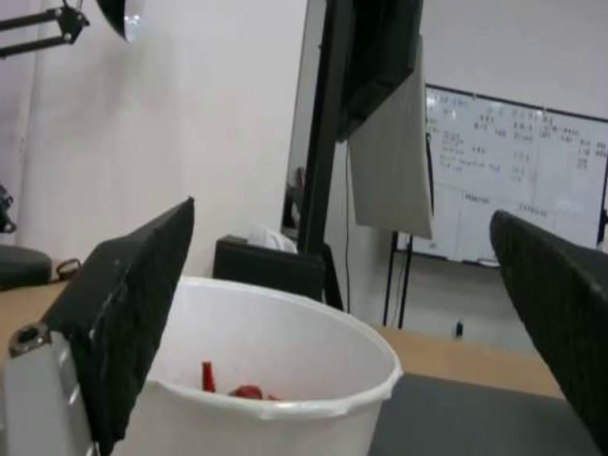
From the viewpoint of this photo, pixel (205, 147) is 81.6 centimeters away.
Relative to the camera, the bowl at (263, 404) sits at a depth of 18.5 centimeters.
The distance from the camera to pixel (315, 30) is 292.0 centimeters.
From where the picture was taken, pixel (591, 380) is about 8.5 centimeters away.
